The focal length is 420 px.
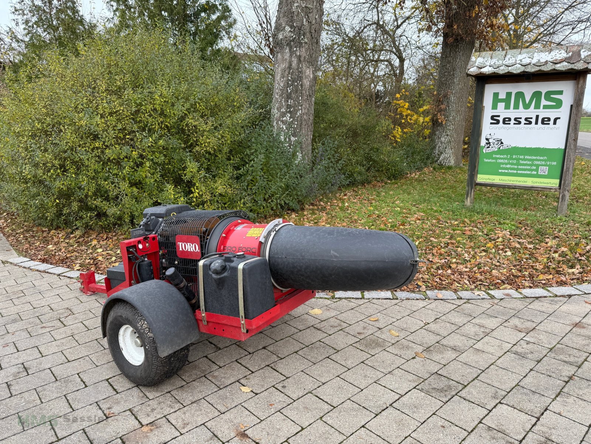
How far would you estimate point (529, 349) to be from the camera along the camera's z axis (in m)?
3.37

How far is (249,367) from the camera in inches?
124

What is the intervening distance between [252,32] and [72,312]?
9.66 meters

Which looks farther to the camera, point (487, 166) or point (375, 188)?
point (375, 188)

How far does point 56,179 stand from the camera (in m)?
6.29

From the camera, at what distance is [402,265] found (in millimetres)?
2627

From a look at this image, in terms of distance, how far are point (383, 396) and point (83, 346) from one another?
2.49 metres

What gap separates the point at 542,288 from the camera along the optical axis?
4.60 m

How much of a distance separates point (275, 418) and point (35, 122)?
589cm

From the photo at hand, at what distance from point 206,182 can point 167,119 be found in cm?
106

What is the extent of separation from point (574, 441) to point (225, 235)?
2483 mm

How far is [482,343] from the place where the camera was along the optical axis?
3473mm

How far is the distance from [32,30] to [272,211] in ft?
35.6

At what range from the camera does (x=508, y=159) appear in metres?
7.04

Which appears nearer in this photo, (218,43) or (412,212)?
(412,212)

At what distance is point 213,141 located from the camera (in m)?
6.28

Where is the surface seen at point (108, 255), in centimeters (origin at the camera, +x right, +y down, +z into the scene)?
(-263, 47, 586)

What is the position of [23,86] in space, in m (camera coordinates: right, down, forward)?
(-5.31, -2.64, 8.10)

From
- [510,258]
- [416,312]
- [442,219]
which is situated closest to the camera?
[416,312]

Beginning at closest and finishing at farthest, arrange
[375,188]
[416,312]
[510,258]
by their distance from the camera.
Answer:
[416,312] → [510,258] → [375,188]

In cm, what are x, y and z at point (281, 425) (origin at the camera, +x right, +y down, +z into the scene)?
(-8, 122, 250)

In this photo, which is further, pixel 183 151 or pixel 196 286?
pixel 183 151

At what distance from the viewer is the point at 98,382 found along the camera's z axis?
2977 mm
